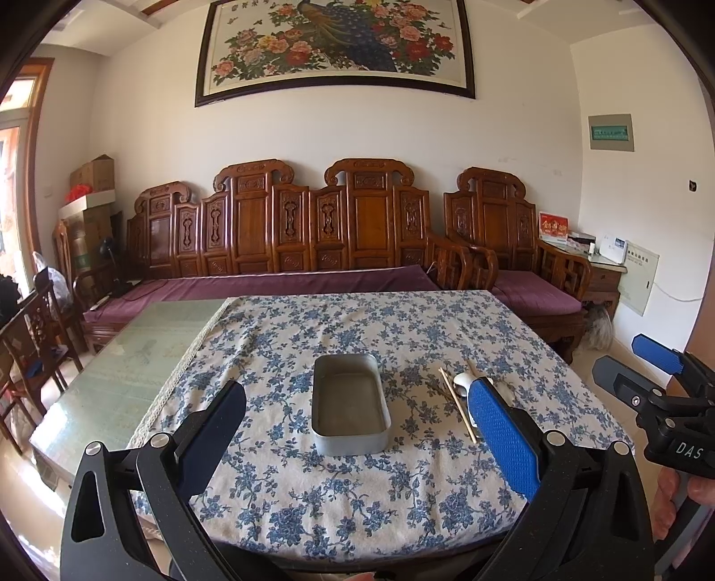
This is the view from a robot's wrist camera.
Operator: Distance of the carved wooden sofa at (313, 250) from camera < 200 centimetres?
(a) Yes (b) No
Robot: a
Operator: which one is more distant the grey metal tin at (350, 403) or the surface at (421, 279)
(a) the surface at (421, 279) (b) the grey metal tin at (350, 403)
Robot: a
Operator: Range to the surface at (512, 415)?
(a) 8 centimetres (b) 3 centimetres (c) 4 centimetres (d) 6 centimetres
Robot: a
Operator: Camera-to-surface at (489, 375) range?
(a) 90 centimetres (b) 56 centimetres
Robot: b
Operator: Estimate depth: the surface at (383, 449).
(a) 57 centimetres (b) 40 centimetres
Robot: b
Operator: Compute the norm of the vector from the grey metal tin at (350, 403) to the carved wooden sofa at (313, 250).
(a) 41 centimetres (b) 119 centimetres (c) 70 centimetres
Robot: b
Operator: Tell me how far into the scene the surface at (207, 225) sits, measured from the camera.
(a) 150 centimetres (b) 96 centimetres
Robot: a
